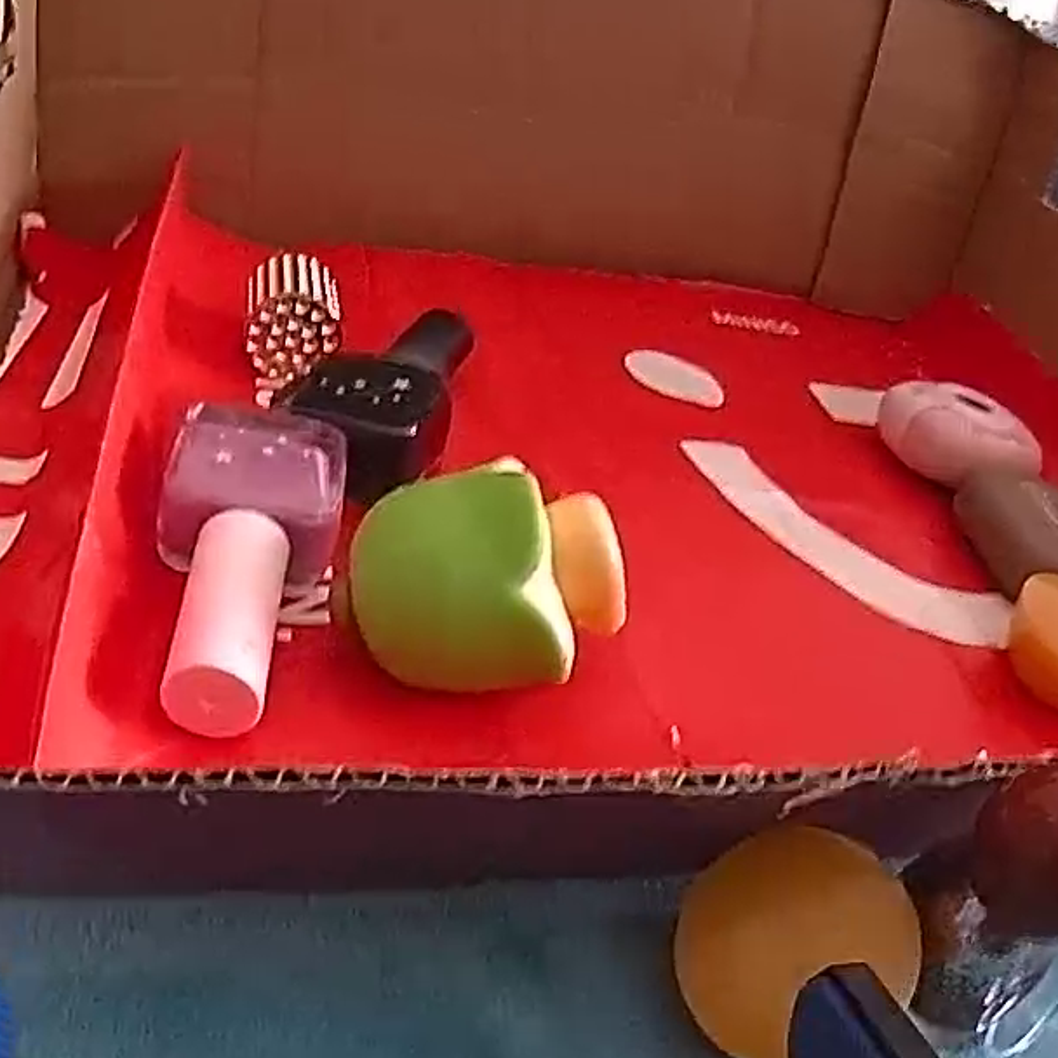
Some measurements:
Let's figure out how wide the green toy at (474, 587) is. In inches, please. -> 1.9 in
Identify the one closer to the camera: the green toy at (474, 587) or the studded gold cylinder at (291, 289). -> The green toy
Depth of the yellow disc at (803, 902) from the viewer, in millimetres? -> 145 mm
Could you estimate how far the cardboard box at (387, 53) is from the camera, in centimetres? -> 29.6 cm
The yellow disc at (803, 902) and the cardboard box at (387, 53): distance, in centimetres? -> 28.0 cm
